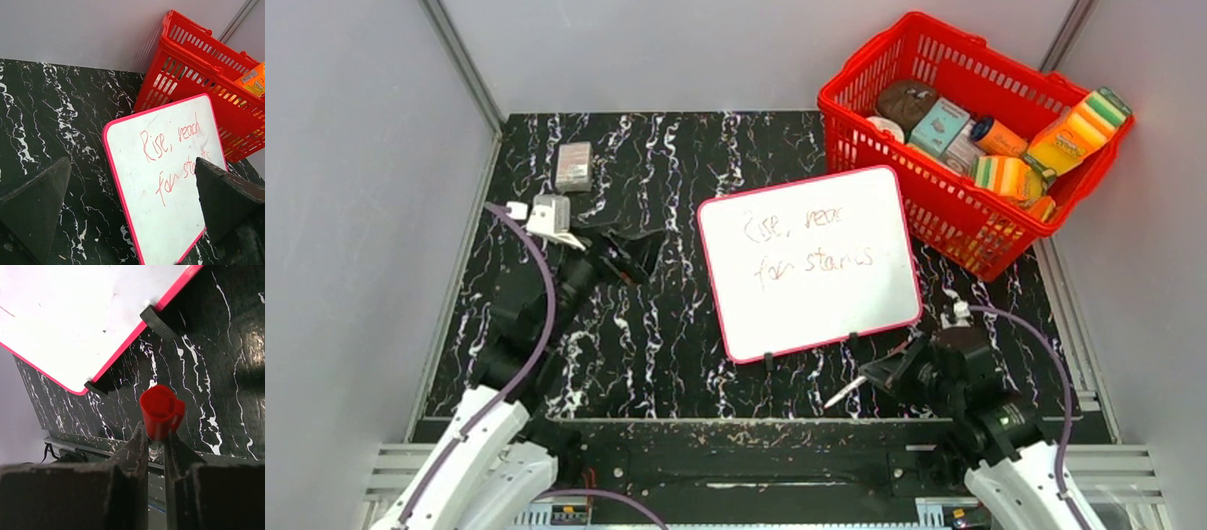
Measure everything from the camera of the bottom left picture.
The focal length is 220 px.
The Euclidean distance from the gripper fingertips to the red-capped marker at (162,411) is 2.7 in.
